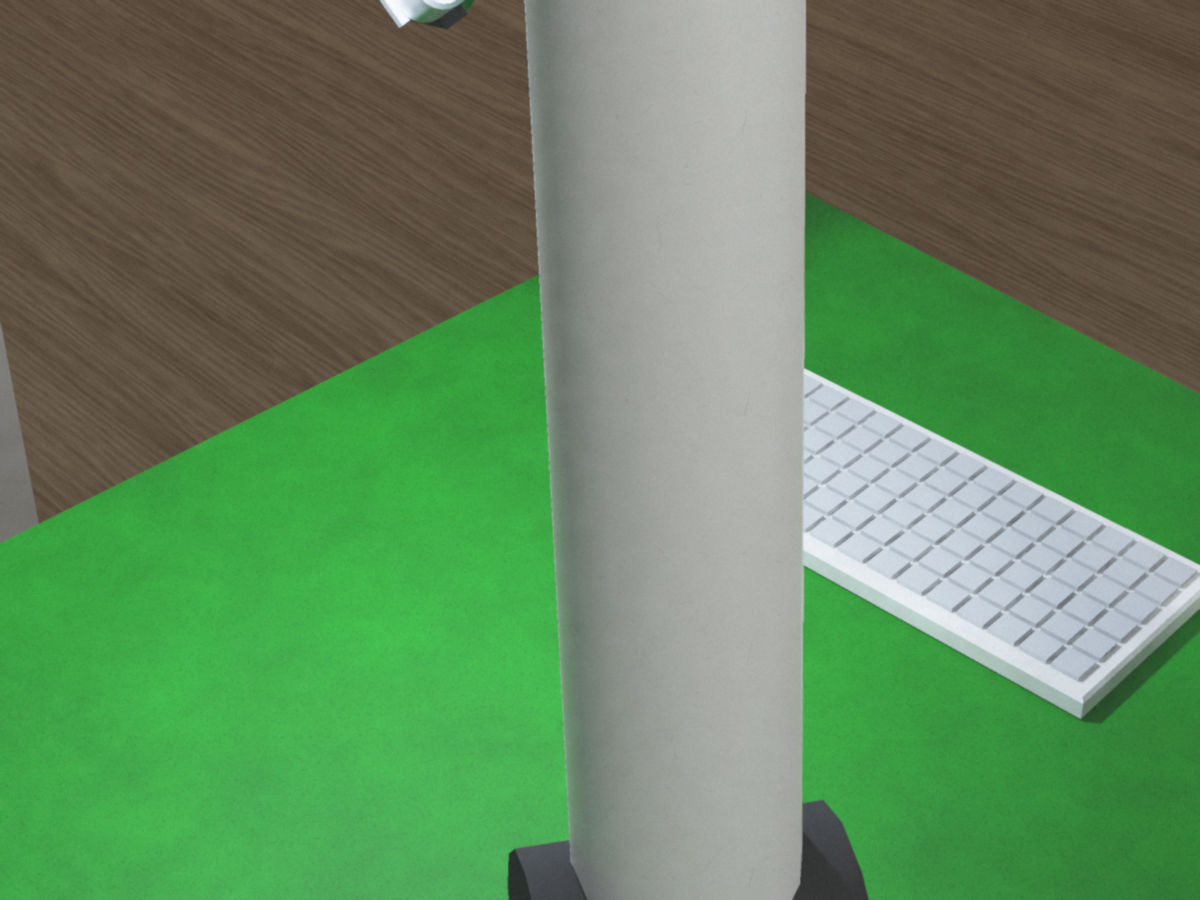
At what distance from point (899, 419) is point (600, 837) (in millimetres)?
618

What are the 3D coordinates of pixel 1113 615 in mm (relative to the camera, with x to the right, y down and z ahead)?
(260, 84, 1169)

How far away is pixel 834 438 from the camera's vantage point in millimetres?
1292

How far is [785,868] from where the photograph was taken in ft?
2.430

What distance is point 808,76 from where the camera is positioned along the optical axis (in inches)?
143.46

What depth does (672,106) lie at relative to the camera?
1.987 ft

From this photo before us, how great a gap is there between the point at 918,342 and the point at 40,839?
0.607m

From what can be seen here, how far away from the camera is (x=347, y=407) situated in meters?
1.341

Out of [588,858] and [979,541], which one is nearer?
[588,858]

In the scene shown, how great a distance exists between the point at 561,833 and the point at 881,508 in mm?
279

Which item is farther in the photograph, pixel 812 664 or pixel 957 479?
pixel 957 479

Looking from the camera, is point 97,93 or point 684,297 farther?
point 97,93

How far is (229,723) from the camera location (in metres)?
1.131

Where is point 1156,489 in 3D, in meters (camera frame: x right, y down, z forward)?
(0.308, 0.022, 1.278)

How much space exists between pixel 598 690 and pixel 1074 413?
2.285ft

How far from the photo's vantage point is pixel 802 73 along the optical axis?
24.70 inches

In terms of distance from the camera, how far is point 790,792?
73.0cm
